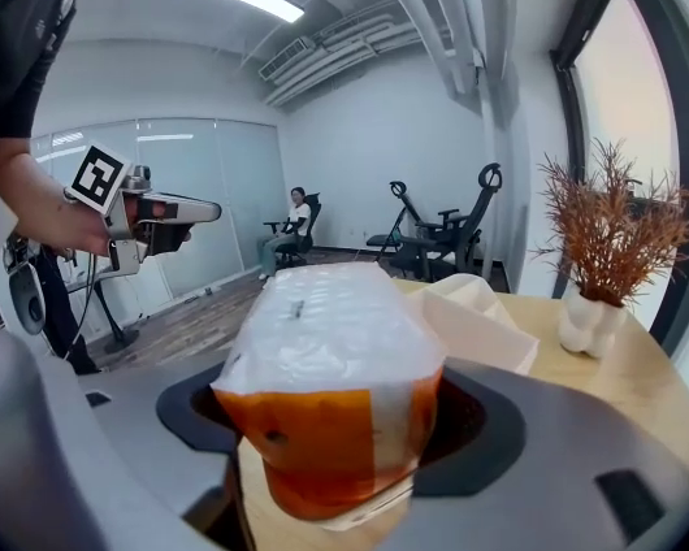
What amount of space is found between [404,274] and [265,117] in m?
3.271

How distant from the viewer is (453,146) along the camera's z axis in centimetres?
176.9

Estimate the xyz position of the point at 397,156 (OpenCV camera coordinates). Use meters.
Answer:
(0.670, -1.468, 2.158)

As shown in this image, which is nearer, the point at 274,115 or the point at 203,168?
the point at 203,168

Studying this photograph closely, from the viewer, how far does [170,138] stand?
1.606m

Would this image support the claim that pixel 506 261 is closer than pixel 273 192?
Yes

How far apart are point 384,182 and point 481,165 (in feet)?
3.919

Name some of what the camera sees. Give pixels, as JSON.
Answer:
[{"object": "pack", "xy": [332, 381]}, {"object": "holder", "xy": [485, 316]}]

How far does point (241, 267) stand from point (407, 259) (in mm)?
2464

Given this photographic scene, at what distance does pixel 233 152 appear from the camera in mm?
2316

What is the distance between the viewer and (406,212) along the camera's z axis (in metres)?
2.064

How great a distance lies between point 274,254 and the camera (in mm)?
2513

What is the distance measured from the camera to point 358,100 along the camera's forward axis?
6.783 feet

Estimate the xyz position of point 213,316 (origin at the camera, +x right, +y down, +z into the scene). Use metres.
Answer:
(-1.342, 0.448, 1.807)

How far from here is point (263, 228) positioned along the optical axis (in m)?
2.987

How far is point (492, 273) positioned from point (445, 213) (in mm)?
864

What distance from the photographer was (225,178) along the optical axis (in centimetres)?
233.1

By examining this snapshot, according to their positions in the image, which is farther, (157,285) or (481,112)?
(157,285)
